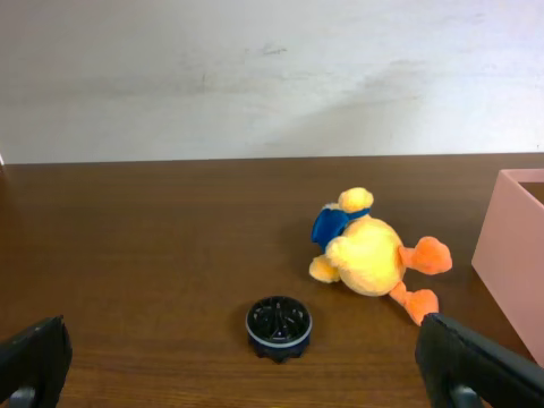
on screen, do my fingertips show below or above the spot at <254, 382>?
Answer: Above.
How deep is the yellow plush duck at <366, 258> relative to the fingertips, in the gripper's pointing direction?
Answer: Around 18.4 cm.
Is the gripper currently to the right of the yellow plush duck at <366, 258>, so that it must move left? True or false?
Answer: False.
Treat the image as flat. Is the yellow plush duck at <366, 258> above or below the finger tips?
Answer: Above.
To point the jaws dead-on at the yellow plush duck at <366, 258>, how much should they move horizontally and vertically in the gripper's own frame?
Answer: 10.0 cm right, then 10.2 cm down.
